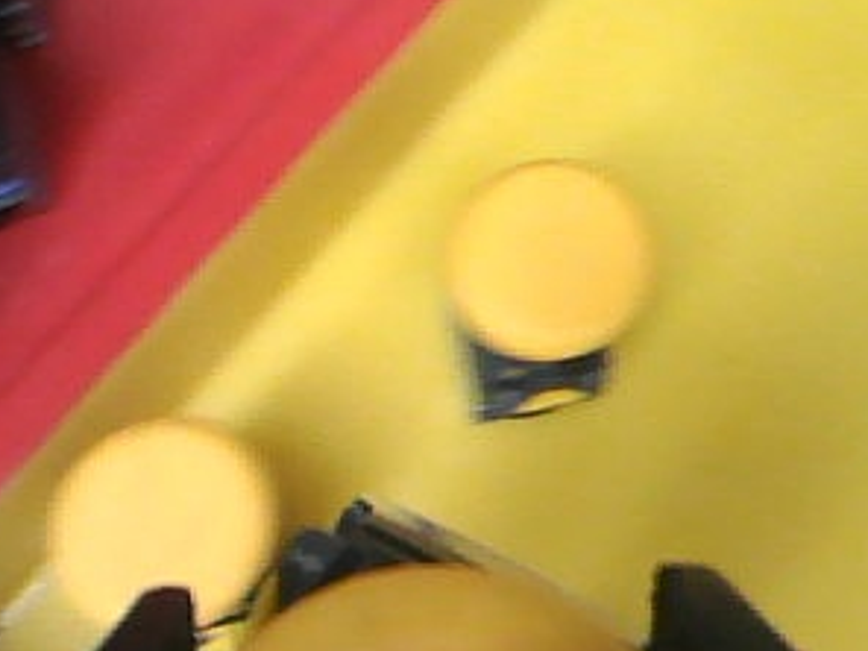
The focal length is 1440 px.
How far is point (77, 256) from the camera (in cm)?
33.9
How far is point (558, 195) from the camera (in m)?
0.271
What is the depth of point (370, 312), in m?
0.335
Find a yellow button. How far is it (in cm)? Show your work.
Pixel: (549, 247)
Edge pixels: (447, 260), (649, 260)
Apparent span = 649 - 447 = 202 px
True span ≈ 3.8 cm
Distance = focal length * true span / apparent span = 1440 * 3.8 / 202 = 27.1 cm
